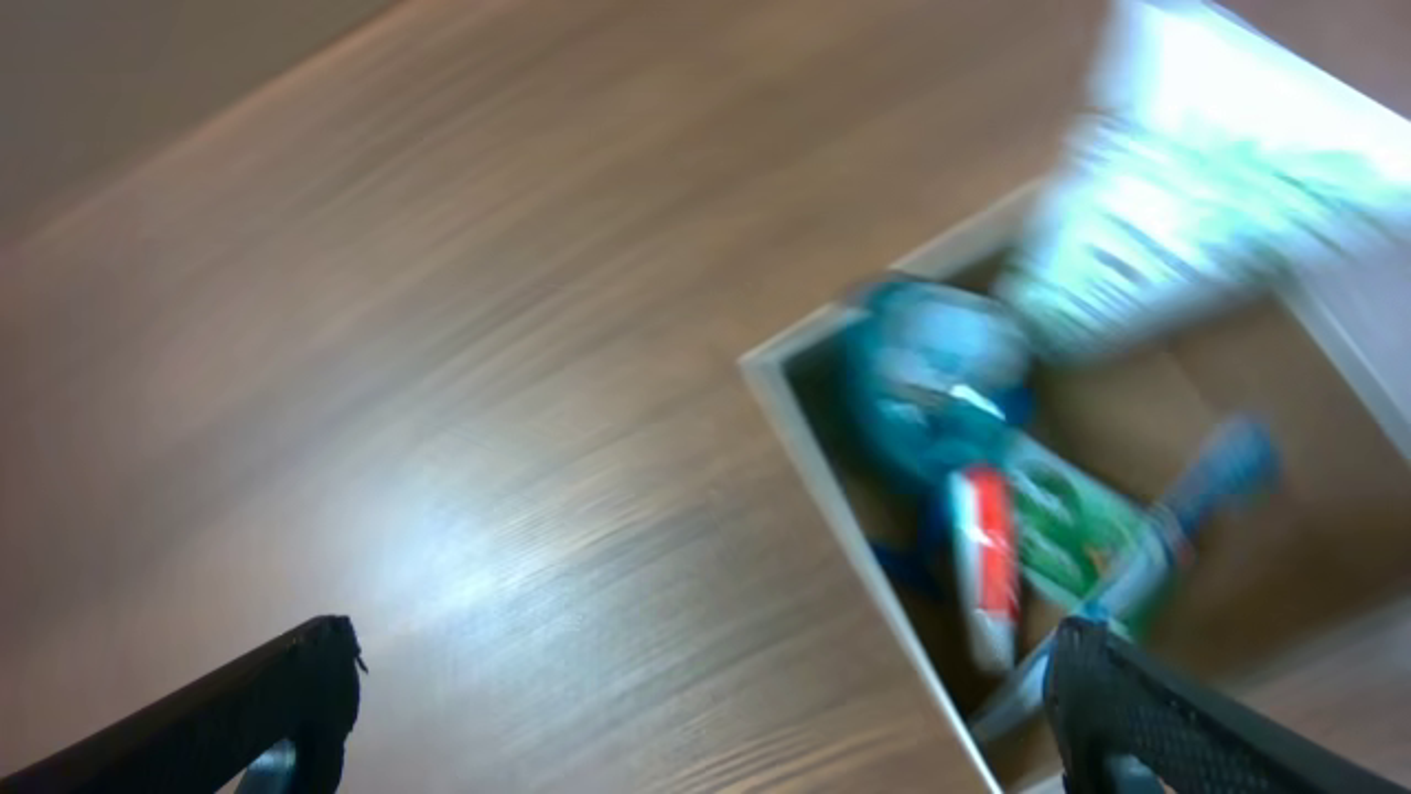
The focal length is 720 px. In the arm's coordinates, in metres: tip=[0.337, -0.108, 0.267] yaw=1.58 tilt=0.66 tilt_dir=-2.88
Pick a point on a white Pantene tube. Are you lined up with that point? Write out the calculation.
White Pantene tube: at (1231, 186)
Where the gripper would land if lowered vertically: (808, 564)
Error right in the image ≈ 0.121 m
Error up in the image ≈ 0.105 m
Image right, in the arm's axes = (cos(yaw), sin(yaw)) = (cos(1.58), sin(1.58)) = (-0.009, 1.000)
Image up, in the arm's axes = (-sin(yaw), cos(yaw)) = (-1.000, -0.009)
Move = error right × image right + error up × image up = 0.121 × (-0.009, 1.000) + 0.105 × (-1.000, -0.009) = (-0.106, 0.120) m
Target = tip + move = (0.337, -0.108) + (-0.106, 0.120) = (0.231, 0.012) m
Length of the move = √((-0.106)² + 0.120²) = 0.160 m
Lined up (within 0.02 m)? 0.160 ≥ 0.02, so no
